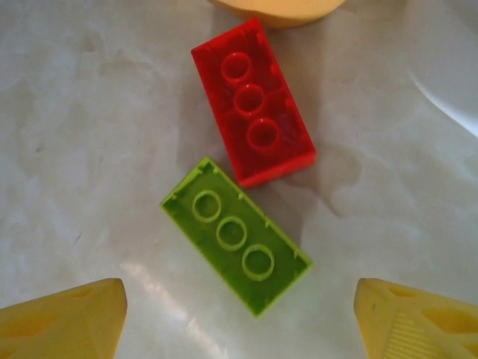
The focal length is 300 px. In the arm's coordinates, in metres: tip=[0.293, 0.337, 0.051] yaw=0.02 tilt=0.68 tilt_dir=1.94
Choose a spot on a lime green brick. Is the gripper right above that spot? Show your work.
Lime green brick: at (235, 235)
Going straight down, the gripper lands at: (257, 281)
Offset right in the image ≈ -0.009 m
Offset up in the image ≈ 0.018 m
Image right, in the arm's axes = (cos(yaw), sin(yaw)) = (cos(0.02), sin(0.02)) = (1.000, 0.020)
Image up, in the arm's axes = (-sin(yaw), cos(yaw)) = (-0.020, 1.000)
Move = offset right × image right + offset up × image up = -0.009 × (1.000, 0.020) + 0.018 × (-0.020, 1.000) = (-0.009, 0.018) m
Target = tip + move = (0.293, 0.337) + (-0.009, 0.018) = (0.284, 0.355) m
Length of the move = √((-0.009)² + 0.018²) = 0.02012 m
Lined up (within 0.02 m)? 0.02012 ≥ 0.02, so no
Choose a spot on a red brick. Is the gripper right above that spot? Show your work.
Red brick: at (254, 113)
Going straight down, the gripper lands at: (257, 281)
Offset right in the image ≈ 0.002 m
Offset up in the image ≈ 0.066 m
Image right, in the arm's axes = (cos(yaw), sin(yaw)) = (cos(0.02), sin(0.02)) = (1.000, 0.020)
Image up, in the arm's axes = (-sin(yaw), cos(yaw)) = (-0.020, 1.000)
Move = offset right × image right + offset up × image up = 0.002 × (1.000, 0.020) + 0.066 × (-0.020, 1.000) = (0.001, 0.066) m
Target = tip + move = (0.293, 0.337) + (0.001, 0.066) = (0.294, 0.403) m
Length of the move = √(0.001² + 0.066²) = 0.066 m
Lined up (within 0.02 m)? 0.066 ≥ 0.02, so no
